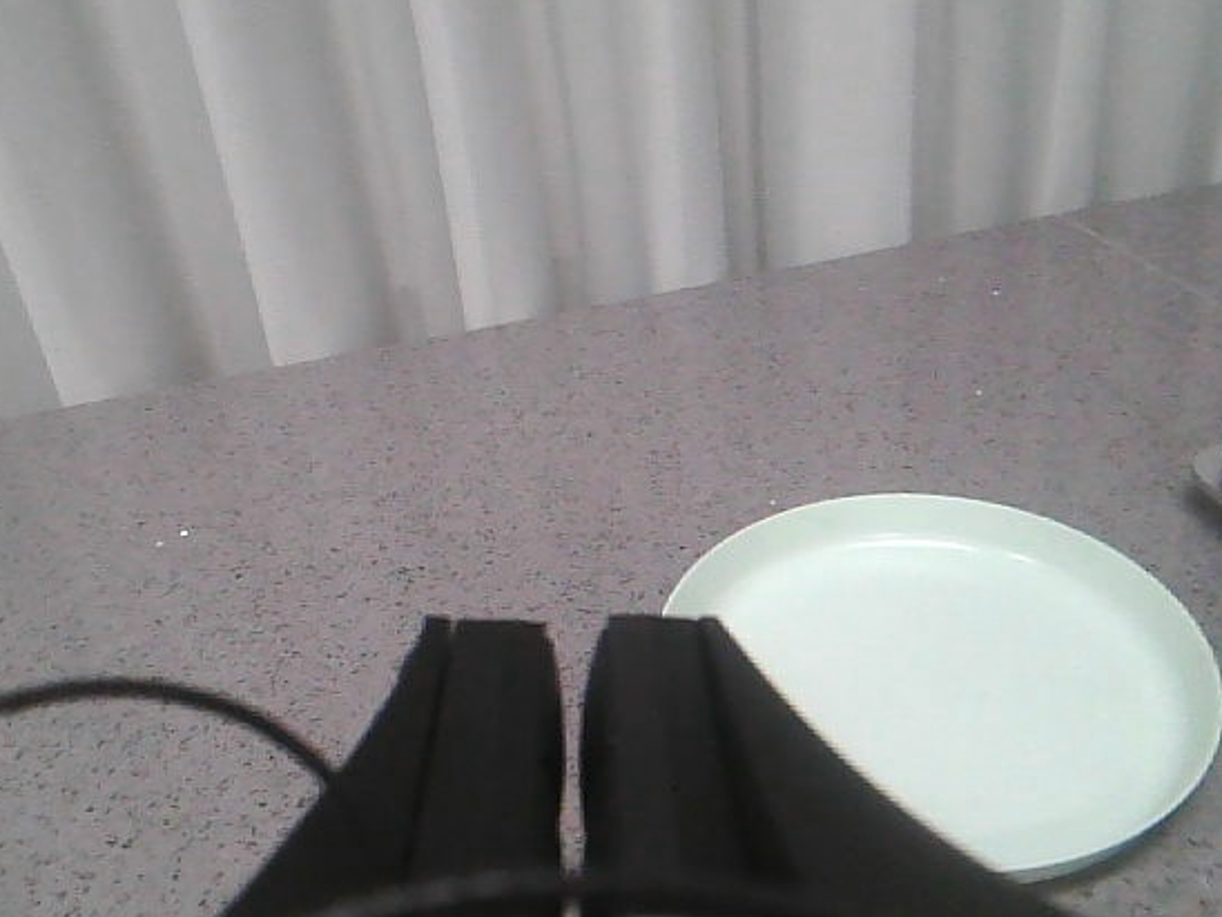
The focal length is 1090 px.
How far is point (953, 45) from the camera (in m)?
0.696
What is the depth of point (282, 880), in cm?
7.2
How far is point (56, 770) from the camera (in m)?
0.419
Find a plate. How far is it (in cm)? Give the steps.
Location: (982, 657)
Opposite edges: (801, 507), (1172, 810)
Apparent size = sqrt((1172 - 801)^2 + (810 - 507)^2) = 479 px
Physical size: about 17.7 cm
Distance from the camera = focal length * physical size / apparent size = 1090 * 17.7 / 479 = 40.3 cm
